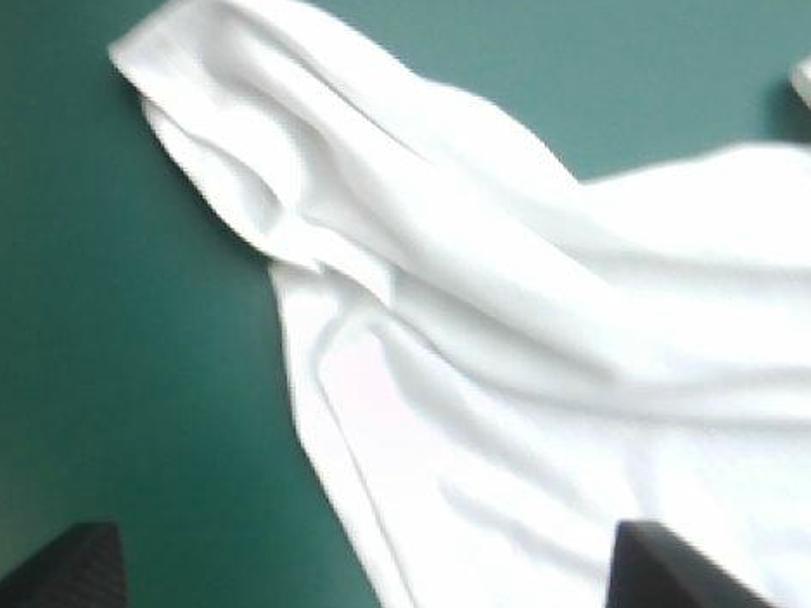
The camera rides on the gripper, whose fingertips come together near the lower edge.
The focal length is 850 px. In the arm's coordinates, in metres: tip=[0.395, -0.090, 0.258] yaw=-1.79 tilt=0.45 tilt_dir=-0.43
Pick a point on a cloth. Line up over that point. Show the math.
Cloth: at (538, 356)
Going straight down, the gripper lands at: (322, 491)
Offset right in the image ≈ 0.077 m
Offset up in the image ≈ 0.044 m
Image right, in the arm's axes = (cos(yaw), sin(yaw)) = (cos(-1.79), sin(-1.79)) = (-0.217, -0.976)
Image up, in the arm's axes = (-sin(yaw), cos(yaw)) = (0.976, -0.217)
Move = offset right × image right + offset up × image up = 0.077 × (-0.217, -0.976) + 0.044 × (0.976, -0.217) = (0.026, -0.085) m
New position = tip + move = (0.395, -0.090) + (0.026, -0.085) = (0.421, -0.175) m
Length of the move = √(0.026² + (-0.085)²) = 0.089 m
Lined up to begin with (within 0.02 m)? 0.089 ≥ 0.02, so no
